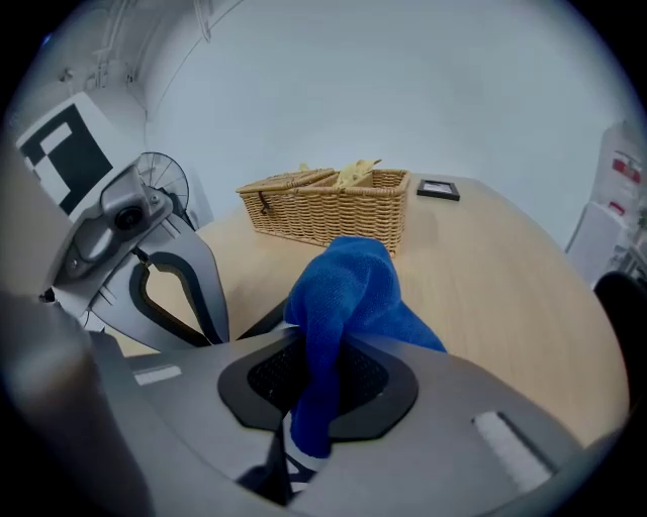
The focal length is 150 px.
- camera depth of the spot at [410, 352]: 6.3 cm
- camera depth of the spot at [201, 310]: 9.3 cm
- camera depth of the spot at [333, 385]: 8.9 cm
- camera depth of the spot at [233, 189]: 108.4 cm
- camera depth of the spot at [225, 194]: 114.7 cm
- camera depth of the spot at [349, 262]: 10.4 cm
